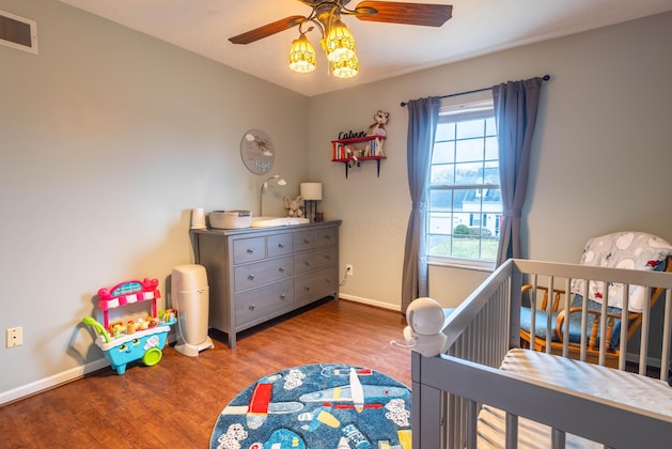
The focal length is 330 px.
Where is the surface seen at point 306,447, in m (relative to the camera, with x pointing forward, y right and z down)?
(1.58, -0.14, 1.07)

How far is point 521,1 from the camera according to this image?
2027 mm

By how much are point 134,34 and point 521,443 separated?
320cm

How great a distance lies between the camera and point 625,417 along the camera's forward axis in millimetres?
630

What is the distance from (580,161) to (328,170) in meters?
2.36

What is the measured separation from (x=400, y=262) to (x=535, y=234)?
4.07ft

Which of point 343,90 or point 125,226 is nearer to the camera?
point 125,226

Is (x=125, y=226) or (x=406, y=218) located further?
(x=406, y=218)

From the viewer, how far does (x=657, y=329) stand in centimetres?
224

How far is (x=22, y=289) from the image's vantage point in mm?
1941

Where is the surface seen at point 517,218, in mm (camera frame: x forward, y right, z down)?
(2673, 1480, -48)

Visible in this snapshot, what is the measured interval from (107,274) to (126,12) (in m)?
1.77

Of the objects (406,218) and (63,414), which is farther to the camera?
(406,218)

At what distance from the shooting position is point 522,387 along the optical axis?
719 mm

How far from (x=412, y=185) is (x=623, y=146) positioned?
1548 mm

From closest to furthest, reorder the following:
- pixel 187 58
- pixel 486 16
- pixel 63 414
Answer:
pixel 63 414 → pixel 486 16 → pixel 187 58

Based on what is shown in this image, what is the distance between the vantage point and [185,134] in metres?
2.71

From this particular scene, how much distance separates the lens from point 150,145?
8.16 feet

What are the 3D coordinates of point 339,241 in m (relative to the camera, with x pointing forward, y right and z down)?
(3.80, 0.04, 0.19)

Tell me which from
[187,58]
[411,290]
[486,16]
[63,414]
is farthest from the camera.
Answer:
[411,290]

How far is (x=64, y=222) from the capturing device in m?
2.09

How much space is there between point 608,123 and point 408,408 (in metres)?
2.40

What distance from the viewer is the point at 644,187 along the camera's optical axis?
7.44 feet
